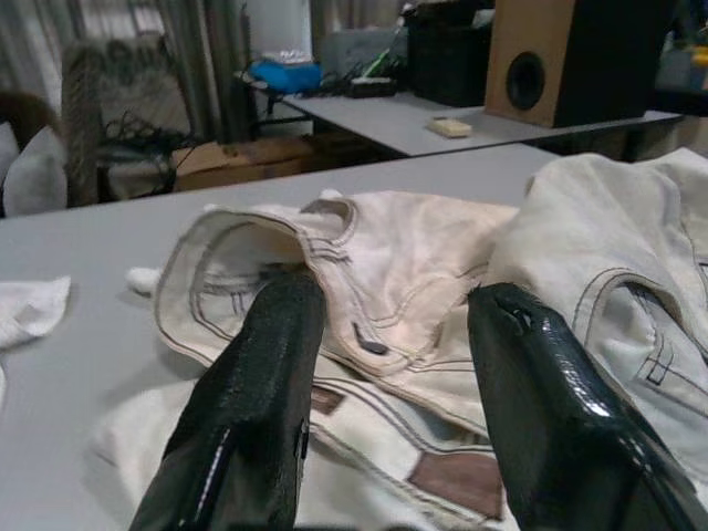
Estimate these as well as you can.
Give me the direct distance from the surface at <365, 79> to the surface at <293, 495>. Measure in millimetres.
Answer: Around 1301 millimetres
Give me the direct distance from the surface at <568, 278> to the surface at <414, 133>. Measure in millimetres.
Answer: Around 721 millimetres
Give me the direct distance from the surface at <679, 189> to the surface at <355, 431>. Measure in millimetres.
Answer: Around 300 millimetres
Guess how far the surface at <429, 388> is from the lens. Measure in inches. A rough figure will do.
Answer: Around 9 inches
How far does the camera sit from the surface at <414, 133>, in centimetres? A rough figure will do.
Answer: Around 88 centimetres
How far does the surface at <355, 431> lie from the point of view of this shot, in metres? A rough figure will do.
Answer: Around 0.21 metres
